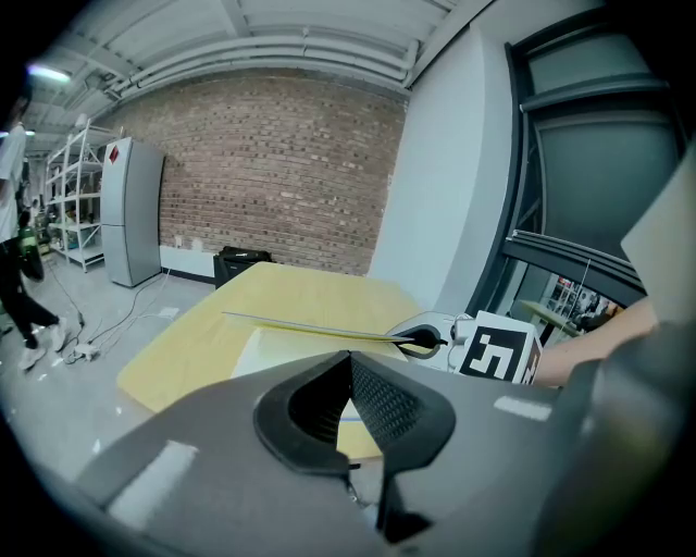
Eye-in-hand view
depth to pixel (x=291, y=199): 657 cm
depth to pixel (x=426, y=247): 400 cm
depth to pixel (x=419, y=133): 477 cm
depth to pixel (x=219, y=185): 579 cm
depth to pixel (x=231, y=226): 648 cm
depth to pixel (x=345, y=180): 664 cm
